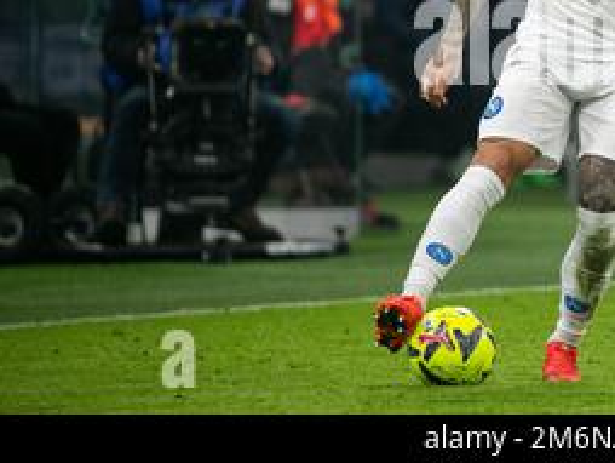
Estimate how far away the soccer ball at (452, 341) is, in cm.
1121.9
